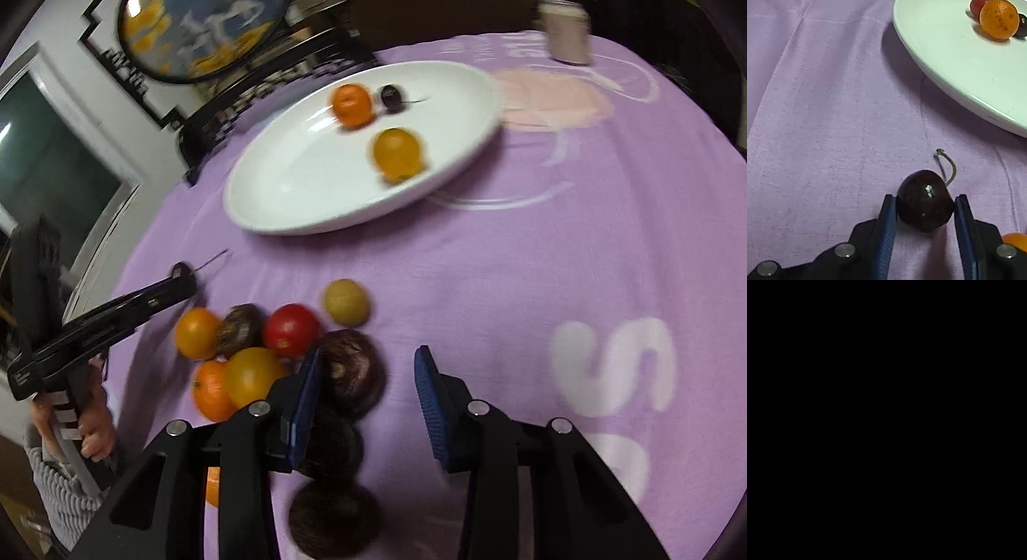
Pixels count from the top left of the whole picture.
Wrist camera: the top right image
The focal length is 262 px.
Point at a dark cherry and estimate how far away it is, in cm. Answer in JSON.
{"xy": [924, 200], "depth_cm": 11.2}
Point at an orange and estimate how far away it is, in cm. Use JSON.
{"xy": [999, 19], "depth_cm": 24.3}
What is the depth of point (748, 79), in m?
0.174
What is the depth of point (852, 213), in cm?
13.5
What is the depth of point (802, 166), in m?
0.144
